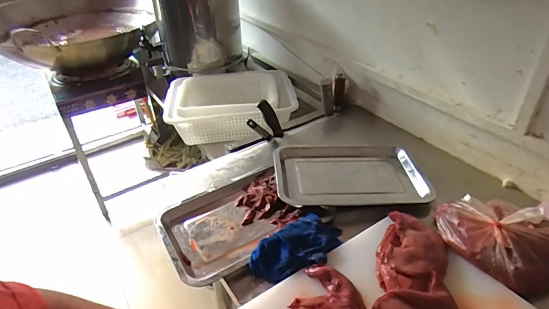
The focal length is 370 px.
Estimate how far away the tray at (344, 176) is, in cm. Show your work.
Opposite edges: (276, 186), (431, 184)
True span ≈ 33.2 cm
Span in the image = √((431 − 276)² + (186 − 184)²) = 155 px
Distance = focal length × true span / span in the image = 370 × 33.2 / 155 = 79.3 cm
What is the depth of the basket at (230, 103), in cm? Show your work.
Opposite edges: (162, 116), (298, 103)
True span ≈ 42.6 cm
Span in the image = √((298 − 162)² + (116 − 103)²) = 137 px
Distance = focal length × true span / span in the image = 370 × 42.6 / 137 = 115.1 cm
